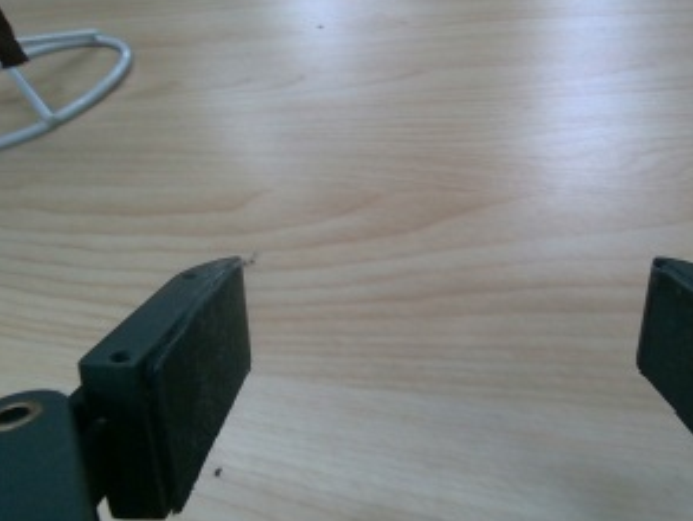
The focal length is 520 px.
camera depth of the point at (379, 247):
7 inches
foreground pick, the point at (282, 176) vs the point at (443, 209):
The point at (443, 209)
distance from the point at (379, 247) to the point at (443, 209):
1 inch
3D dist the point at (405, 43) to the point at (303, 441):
9 inches
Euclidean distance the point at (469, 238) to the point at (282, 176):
4 inches
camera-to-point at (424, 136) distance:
9 inches
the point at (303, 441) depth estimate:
6 inches
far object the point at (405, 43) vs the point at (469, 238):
The point at (405, 43)
